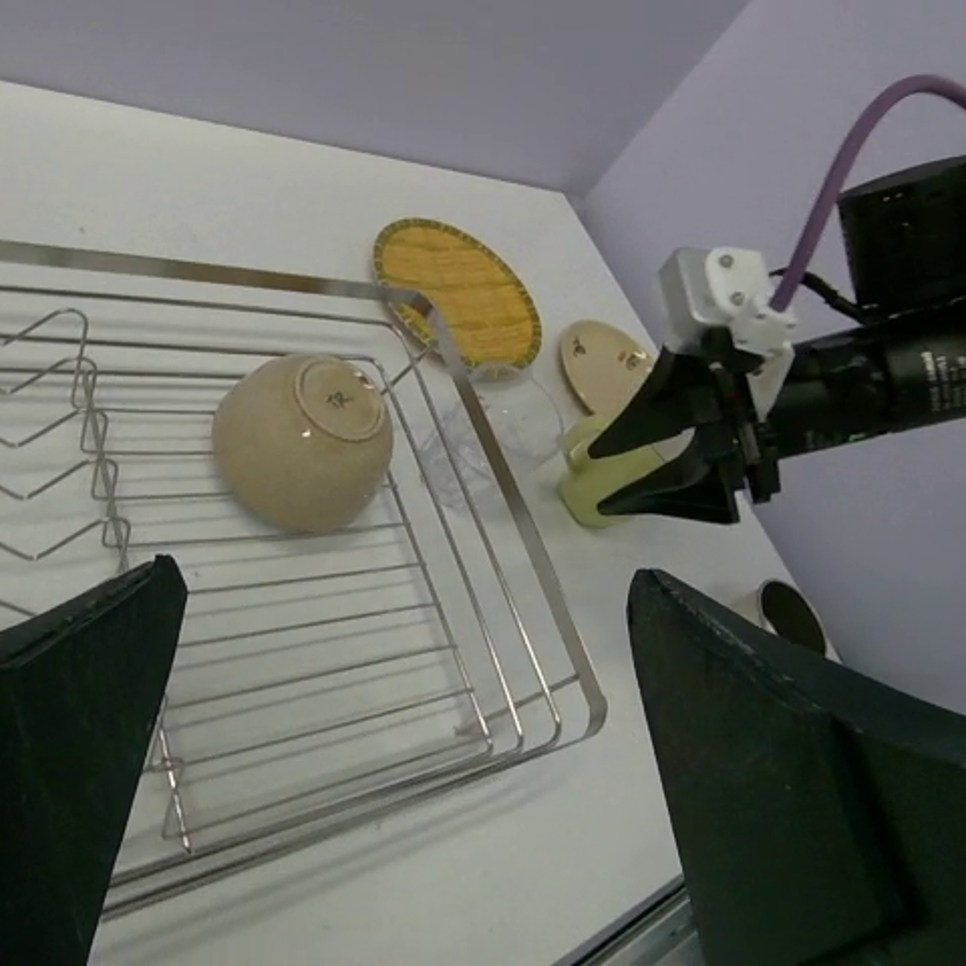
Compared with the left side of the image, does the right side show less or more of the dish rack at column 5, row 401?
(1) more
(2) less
2
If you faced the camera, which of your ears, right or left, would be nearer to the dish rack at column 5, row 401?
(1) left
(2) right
2
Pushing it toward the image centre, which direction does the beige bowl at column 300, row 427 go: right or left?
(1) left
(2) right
2
